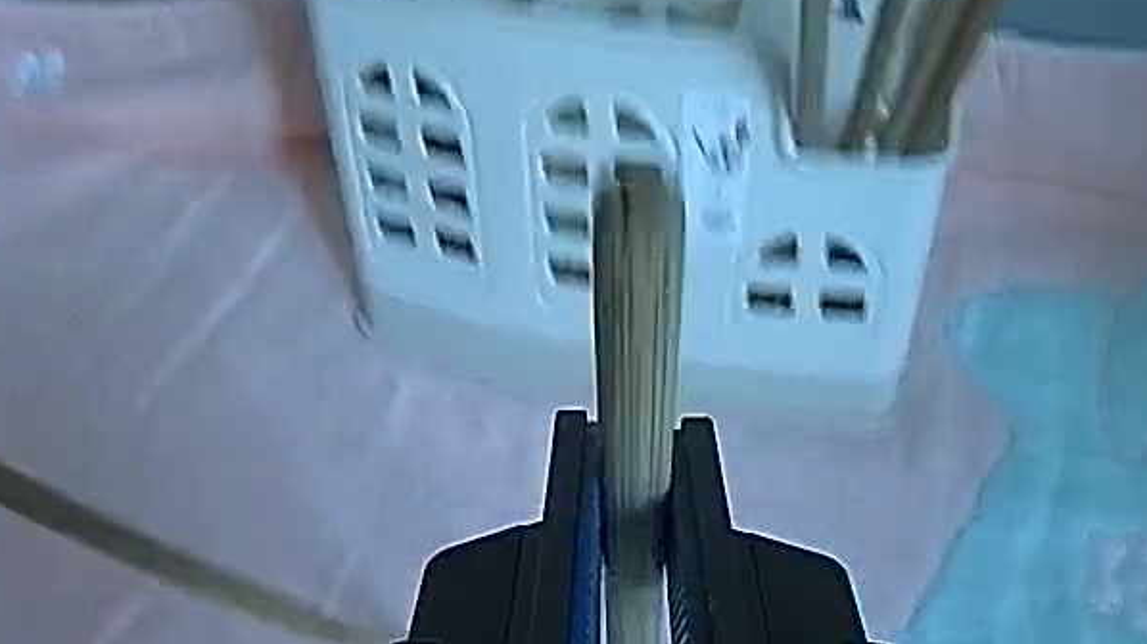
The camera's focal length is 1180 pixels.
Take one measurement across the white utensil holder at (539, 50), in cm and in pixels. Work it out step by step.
True span ≈ 18.6 cm
Opposite edges: (331, 137), (941, 188)
Span in the image = sqrt((941 - 331)^2 + (188 - 137)^2) = 612 px
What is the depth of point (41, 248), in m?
0.45
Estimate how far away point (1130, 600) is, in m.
0.31
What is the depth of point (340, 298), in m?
0.43
